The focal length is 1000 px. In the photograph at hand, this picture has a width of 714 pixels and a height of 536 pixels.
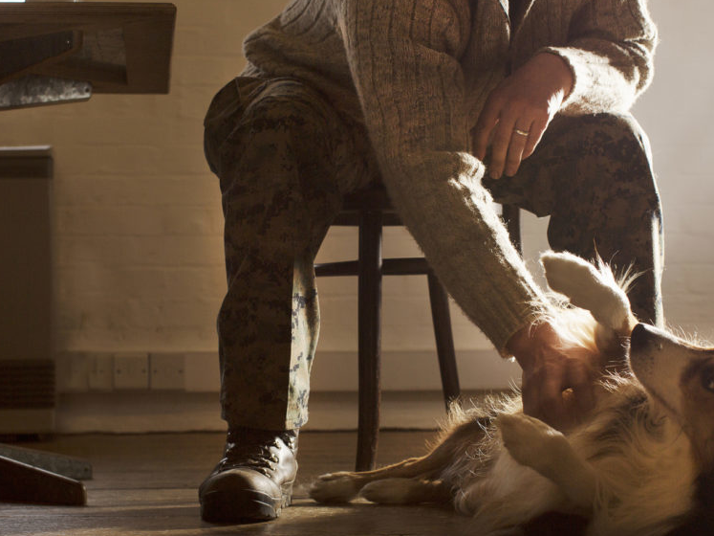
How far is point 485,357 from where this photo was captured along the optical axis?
3.34 meters

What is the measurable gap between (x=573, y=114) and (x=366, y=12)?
405mm

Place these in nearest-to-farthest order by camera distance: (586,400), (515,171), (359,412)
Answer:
(586,400)
(515,171)
(359,412)

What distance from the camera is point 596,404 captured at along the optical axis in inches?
50.7

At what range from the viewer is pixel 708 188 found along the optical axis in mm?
3496

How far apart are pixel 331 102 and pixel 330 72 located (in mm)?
59

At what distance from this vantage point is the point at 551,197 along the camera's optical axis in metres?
1.74

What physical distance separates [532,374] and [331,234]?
2.08 metres

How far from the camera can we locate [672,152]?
3489 millimetres

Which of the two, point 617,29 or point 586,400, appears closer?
point 586,400

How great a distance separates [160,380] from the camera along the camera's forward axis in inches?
126

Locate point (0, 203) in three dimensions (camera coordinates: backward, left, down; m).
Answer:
(-2.89, 1.04, -0.19)

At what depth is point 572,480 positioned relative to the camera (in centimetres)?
120

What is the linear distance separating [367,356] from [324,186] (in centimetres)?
46

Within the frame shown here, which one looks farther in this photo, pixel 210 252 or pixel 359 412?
pixel 210 252

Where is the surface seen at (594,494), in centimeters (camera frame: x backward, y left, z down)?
(-122, -29, 27)

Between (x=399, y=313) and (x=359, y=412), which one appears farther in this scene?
(x=399, y=313)

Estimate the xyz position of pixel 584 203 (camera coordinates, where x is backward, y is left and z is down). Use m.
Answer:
(-1.65, -0.37, -0.11)

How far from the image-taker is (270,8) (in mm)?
3305

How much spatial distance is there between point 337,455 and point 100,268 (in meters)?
1.22

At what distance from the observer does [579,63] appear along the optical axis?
1.61 m

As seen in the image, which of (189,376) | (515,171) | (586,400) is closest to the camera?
(586,400)

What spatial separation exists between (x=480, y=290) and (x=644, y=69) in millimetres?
713
